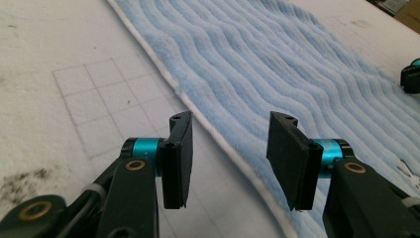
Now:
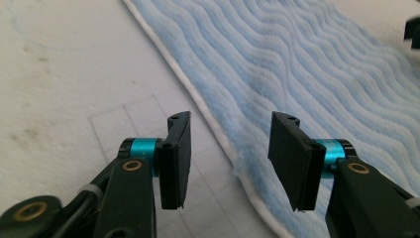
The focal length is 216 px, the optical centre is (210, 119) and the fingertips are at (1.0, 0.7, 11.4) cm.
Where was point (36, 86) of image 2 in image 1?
[4, 46]
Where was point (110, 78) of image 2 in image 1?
[74, 44]
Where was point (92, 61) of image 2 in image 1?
[59, 31]
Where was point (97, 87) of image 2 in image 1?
[61, 50]
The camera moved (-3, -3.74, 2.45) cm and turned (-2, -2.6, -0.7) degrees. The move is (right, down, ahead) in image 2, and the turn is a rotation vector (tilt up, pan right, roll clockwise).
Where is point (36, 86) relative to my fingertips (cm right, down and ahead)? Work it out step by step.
Same point in image 1: (4, 46)
Lens distortion: small
Without the rotation = (4, 46) rotated by (2, 2.6, 0.7) degrees = (20, 38)
Disparity in y = 38 - 86 = -48 px
Pixels from centre = 38 - 119 = -81 px
Depth = (focal length * move down - pixels from centre * move ahead) / disparity = (216 * (-3.74) - (-81) * 2.45) / (-48) = (-807.84 - (-198.45)) / (-48) = -609.39 / (-48) = 12.7 cm
Right of the camera: about -10.4 cm
Down from the camera: about -1.9 cm
From the fingertips = (right, down, depth) - fingertips = (-10.4, -1.9, 12.7) - (1.0, 0.7, 11.4) = (-11.4, -2.6, 1.3) cm
Between the fingers? no
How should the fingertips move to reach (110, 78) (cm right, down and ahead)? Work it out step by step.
Same point in image 1: (74, 44)
Lens distortion: small
Without the rotation = (74, 44) rotated by (2, 2.6, 0.7) degrees = (87, 36)
Disparity in y = 36 - 78 = -42 px
Pixels from centre = 36 - 119 = -83 px
Depth = (focal length * move down - pixels from centre * move ahead) / disparity = (216 * (-3.74) - (-83) * 2.45) / (-42) = (-807.84 - (-203.35)) / (-42) = -604.49 / (-42) = 14.4 cm
Right of the camera = (x - centre x) * depth / focal length = (110 - 210) * 14.4 / 216 = -6.7 cm
Down from the camera = (y - centre y) * depth / focal length = (78 - 119) * 14.4 / 216 = -2.7 cm
From the fingertips = (right, down, depth) - fingertips = (-6.7, -2.7, 14.4) - (1.0, 0.7, 11.4) = (-7.7, -3.4, 3.0) cm
Between the fingers? no
